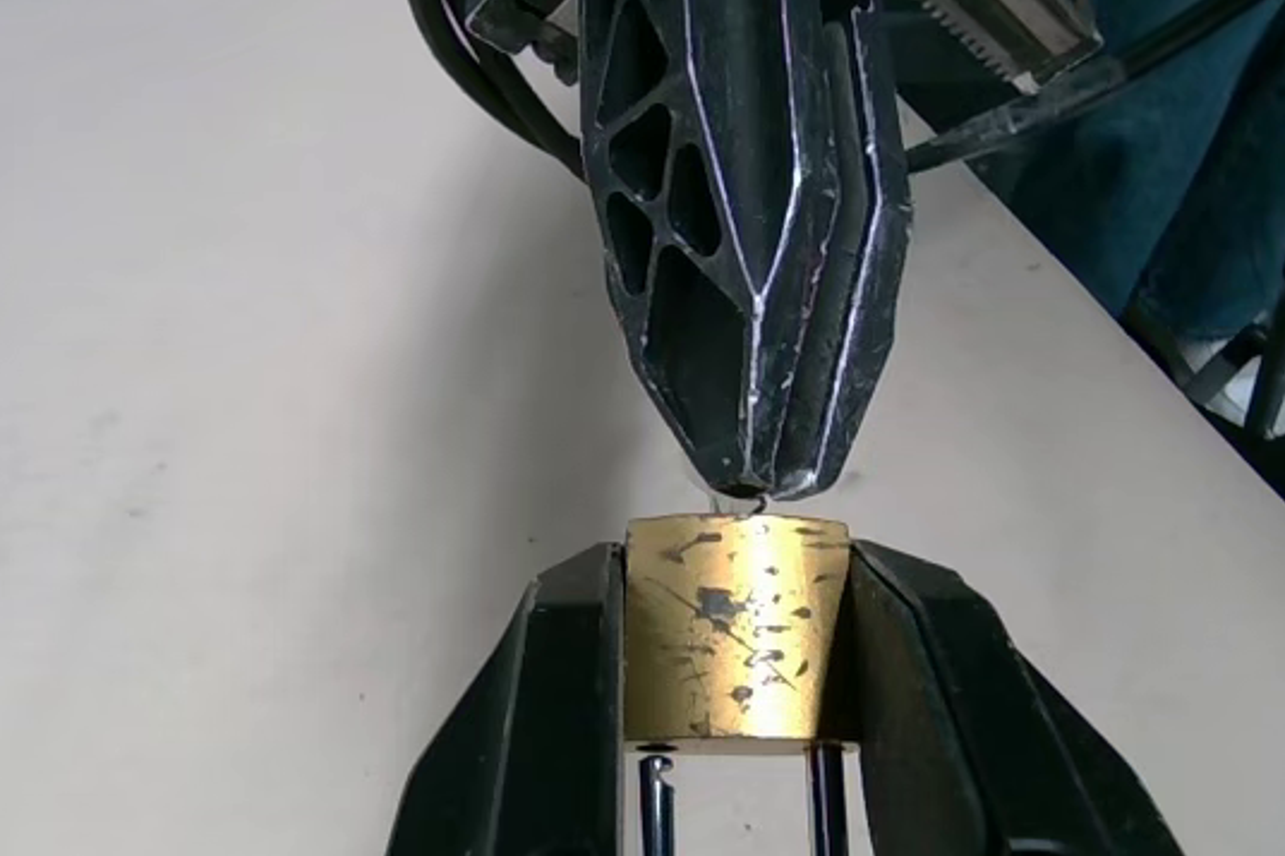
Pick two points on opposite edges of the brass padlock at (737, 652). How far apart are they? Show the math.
True size ≈ 2.2 cm
Opposite edges: (737, 516), (737, 739)
Size in the image = 739 - 516 = 223 px
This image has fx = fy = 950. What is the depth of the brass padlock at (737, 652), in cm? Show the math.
Distance from the camera = focal length * true size / size in the image = 950 * 2.2 / 223 = 9.4 cm
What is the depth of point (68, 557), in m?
0.234
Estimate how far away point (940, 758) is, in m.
0.071
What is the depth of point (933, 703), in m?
0.073
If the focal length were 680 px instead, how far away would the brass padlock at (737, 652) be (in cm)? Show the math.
Distance from the camera = focal length * true size / size in the image = 680 * 2.2 / 223 = 6.7 cm
